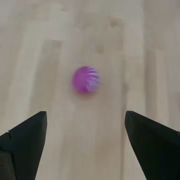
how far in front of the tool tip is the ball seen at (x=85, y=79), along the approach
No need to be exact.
8 in
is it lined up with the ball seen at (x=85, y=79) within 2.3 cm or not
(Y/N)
N
